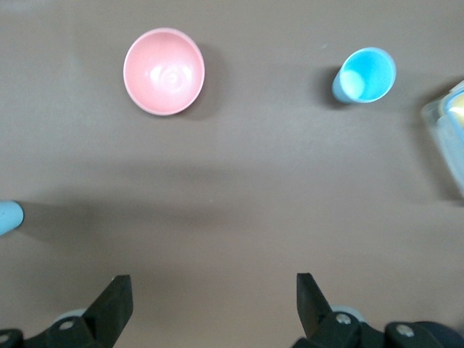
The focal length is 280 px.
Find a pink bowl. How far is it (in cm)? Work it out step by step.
Pixel: (163, 72)
Edge pixels: (134, 42), (193, 101)
Size in the image = √((193 - 134)² + (101 - 42)²) = 83 px
Actual size ≈ 13.6 cm
Distance from the camera = focal length × actual size / size in the image = 280 × 13.6 / 83 = 45.9 cm
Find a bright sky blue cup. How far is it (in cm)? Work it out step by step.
Pixel: (366, 75)
Edge pixels: (343, 65), (388, 90)
Size in the image = √((388 - 343)² + (90 - 65)²) = 51 px
Actual size ≈ 8.2 cm
Distance from the camera = focal length × actual size / size in the image = 280 × 8.2 / 51 = 45.0 cm
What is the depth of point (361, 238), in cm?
51.4
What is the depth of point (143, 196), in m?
0.536
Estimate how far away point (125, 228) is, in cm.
54.7
